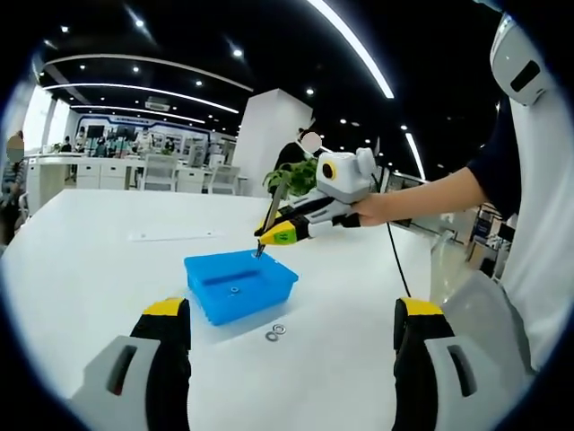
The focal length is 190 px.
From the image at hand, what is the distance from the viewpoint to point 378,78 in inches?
70.07

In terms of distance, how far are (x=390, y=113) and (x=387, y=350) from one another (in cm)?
409.3

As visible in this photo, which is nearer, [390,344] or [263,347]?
[263,347]

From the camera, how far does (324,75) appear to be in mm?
2563

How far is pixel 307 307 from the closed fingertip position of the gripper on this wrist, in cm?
22.5

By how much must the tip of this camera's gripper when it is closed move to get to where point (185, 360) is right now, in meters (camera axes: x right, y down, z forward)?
(-0.050, 0.004, -0.061)

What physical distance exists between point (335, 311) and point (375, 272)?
272mm

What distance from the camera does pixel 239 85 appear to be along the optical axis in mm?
3244

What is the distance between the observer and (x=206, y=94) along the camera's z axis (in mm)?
3779

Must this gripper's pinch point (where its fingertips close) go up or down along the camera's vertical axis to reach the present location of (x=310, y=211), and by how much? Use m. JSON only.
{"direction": "up", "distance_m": 0.066}

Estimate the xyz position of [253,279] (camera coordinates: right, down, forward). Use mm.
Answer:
(-75, 126, 357)

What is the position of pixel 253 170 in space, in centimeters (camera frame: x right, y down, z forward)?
(-64.8, -78.8, 314.9)

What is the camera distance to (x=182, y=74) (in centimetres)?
276.1

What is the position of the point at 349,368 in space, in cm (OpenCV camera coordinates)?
(7.8, 20.4, 18.3)

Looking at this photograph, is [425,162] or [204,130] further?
[204,130]

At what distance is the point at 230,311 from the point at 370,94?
12.172 feet

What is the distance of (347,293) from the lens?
1.262 feet

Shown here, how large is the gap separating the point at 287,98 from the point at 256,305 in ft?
12.094

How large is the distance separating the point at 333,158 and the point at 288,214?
10.2 centimetres

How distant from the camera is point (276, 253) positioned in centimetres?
51.1

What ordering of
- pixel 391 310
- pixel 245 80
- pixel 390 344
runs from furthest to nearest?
pixel 245 80
pixel 391 310
pixel 390 344

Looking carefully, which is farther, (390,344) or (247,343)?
(390,344)

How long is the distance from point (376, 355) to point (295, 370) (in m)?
0.130

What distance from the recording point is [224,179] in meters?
2.789

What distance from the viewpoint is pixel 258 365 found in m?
0.173

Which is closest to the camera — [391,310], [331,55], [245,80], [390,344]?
[390,344]

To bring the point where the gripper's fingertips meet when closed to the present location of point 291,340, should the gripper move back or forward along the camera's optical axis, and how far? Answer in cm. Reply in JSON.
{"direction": "forward", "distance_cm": 11.1}
